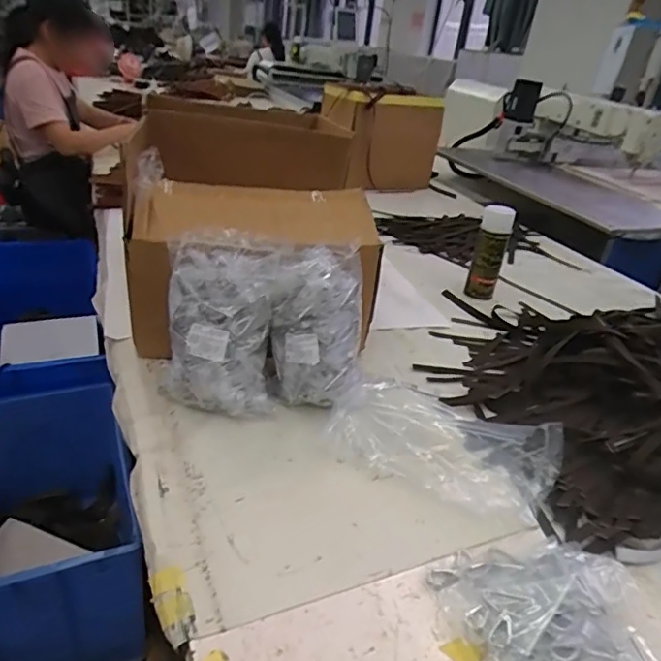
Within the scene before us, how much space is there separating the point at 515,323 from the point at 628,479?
18.41 inches

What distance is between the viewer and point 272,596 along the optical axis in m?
0.512

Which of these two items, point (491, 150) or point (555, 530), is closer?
point (555, 530)

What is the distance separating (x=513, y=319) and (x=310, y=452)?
603mm

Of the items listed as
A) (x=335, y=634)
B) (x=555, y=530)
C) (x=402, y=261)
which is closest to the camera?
(x=335, y=634)

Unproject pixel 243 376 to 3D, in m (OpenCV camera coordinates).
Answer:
(-0.116, 0.062, 0.722)

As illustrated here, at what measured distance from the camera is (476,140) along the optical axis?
2222 mm

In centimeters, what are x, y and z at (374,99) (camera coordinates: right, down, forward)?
(14.0, -73.4, 171.7)

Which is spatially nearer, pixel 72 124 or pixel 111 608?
pixel 111 608

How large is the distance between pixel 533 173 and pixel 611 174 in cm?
34.2

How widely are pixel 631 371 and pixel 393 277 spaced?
50.7 centimetres

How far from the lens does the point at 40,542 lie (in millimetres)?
1286

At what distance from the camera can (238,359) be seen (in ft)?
2.310

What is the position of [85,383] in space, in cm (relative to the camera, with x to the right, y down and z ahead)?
(-60.9, 13.1, 134.5)

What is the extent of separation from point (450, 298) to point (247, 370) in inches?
23.60

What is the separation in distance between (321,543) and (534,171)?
196.9cm

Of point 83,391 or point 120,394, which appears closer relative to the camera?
point 120,394

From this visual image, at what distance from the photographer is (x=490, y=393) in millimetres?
846

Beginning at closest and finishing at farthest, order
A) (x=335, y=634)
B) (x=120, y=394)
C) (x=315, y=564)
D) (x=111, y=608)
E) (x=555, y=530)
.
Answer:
(x=335, y=634)
(x=315, y=564)
(x=555, y=530)
(x=120, y=394)
(x=111, y=608)

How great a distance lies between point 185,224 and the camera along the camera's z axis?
2.687ft

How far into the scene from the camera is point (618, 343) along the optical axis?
88.5 cm

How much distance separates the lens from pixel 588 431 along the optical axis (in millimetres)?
767

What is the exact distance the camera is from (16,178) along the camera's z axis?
1.949 meters
